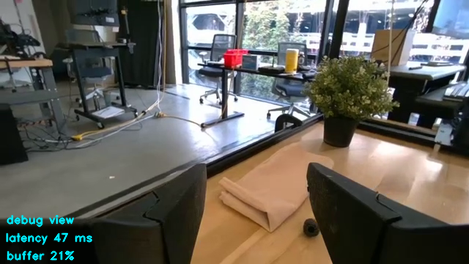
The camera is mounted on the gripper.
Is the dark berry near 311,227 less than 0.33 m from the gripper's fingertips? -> yes
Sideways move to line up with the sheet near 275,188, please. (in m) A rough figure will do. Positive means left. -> -0.06
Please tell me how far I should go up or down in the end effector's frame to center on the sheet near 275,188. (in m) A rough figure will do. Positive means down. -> +0.17
